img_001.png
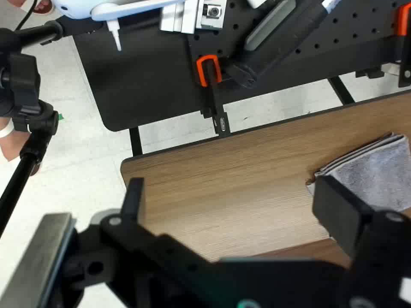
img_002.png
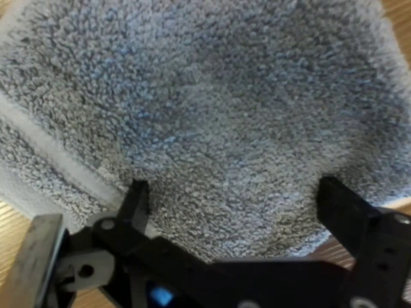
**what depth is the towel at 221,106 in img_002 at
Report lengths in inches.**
~5.8 inches

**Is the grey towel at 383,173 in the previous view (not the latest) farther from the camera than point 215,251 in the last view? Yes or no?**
yes

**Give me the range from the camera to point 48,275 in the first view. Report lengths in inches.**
~3.3 inches

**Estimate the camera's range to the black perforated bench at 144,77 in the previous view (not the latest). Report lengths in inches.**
~18.1 inches

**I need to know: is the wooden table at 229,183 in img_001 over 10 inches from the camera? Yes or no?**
yes

